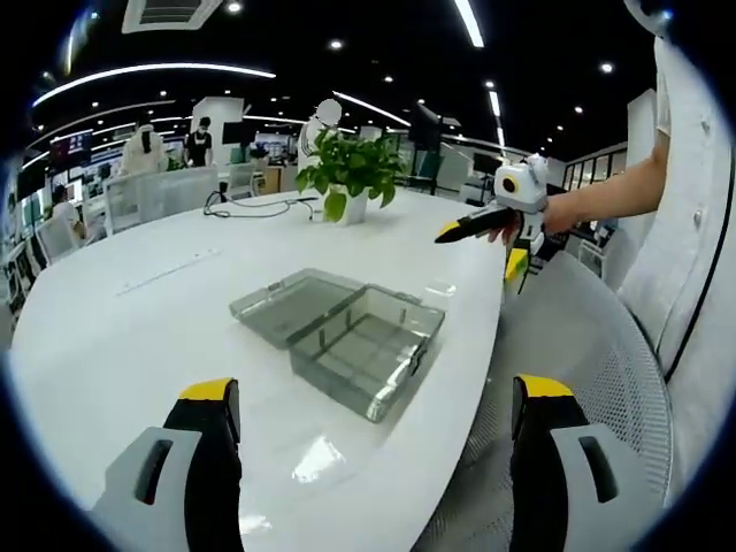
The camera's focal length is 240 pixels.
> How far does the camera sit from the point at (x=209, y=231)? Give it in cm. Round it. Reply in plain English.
Close to 60 centimeters.
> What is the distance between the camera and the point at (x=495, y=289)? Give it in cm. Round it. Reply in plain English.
The depth is 47 centimeters.
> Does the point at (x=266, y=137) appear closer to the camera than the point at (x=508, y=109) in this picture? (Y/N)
N
